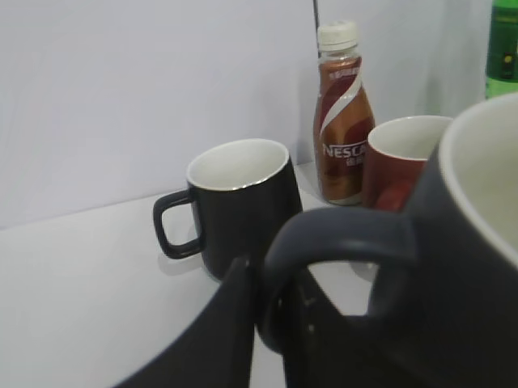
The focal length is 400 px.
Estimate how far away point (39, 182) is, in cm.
42.9
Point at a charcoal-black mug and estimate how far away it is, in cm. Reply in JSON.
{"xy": [241, 193], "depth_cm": 26.8}
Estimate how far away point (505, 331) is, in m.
0.063
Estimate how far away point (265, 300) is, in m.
0.100
